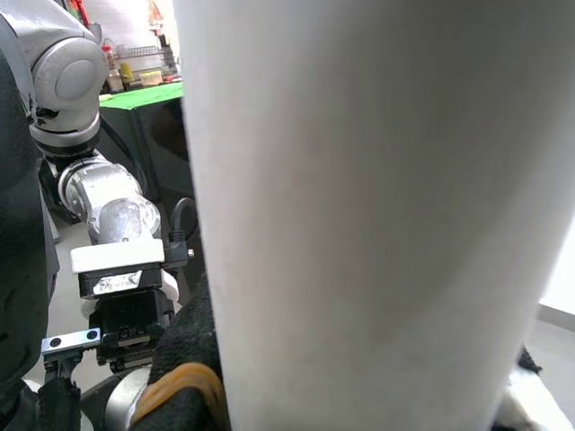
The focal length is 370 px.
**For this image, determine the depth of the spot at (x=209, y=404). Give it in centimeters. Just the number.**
6.9

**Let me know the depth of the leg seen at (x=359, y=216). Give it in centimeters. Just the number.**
5.5

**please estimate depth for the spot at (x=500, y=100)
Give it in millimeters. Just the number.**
52

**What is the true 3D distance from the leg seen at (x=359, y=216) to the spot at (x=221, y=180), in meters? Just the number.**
0.024

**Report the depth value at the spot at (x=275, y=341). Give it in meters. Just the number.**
0.064

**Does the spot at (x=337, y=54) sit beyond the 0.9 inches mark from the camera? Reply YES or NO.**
YES

